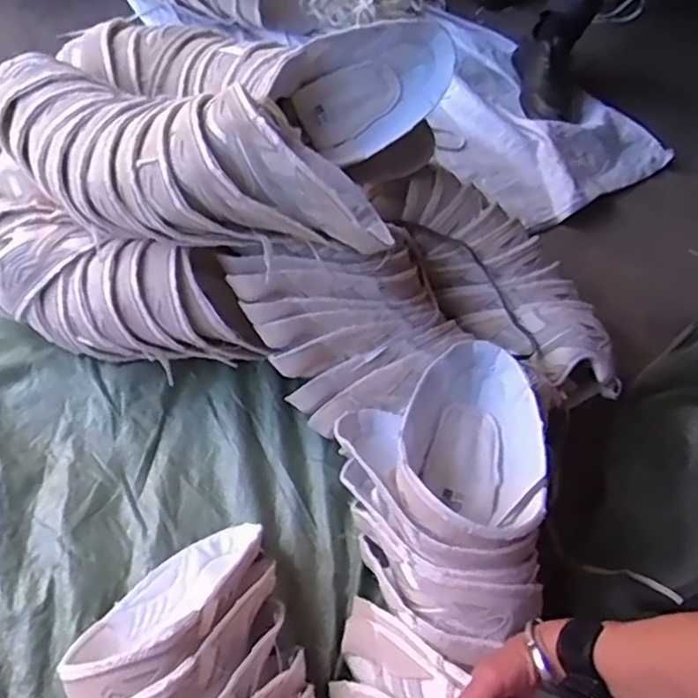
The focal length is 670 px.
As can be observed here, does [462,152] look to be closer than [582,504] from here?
No

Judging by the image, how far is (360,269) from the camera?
2.493 ft

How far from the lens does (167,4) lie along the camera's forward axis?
131.9cm

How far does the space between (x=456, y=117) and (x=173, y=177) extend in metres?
0.81

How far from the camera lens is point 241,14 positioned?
4.252 feet

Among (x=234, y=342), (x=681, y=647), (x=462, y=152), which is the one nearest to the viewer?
(x=681, y=647)

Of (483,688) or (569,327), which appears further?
(569,327)

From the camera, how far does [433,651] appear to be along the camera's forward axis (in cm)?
58.2

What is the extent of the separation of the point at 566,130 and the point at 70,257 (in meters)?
0.94

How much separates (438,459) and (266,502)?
0.697ft

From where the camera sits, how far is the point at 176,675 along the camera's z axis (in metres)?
0.55

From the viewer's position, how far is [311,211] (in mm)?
675

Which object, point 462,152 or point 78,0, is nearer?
point 462,152

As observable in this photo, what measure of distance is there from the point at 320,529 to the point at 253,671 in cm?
20.5

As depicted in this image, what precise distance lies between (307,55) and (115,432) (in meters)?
0.50

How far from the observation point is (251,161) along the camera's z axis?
2.134ft

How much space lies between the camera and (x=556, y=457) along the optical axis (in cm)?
87.8

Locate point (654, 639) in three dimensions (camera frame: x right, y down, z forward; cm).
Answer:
(21.4, 20.3, 46.7)

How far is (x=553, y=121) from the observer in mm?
1269

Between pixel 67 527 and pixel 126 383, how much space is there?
0.18m

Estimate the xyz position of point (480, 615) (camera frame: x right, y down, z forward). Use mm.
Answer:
(118, 240, 600)

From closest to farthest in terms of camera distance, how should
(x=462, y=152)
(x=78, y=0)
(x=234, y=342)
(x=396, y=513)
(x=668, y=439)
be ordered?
1. (x=396, y=513)
2. (x=234, y=342)
3. (x=668, y=439)
4. (x=462, y=152)
5. (x=78, y=0)

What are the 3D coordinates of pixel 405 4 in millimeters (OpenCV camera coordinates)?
(125, -757, 1468)
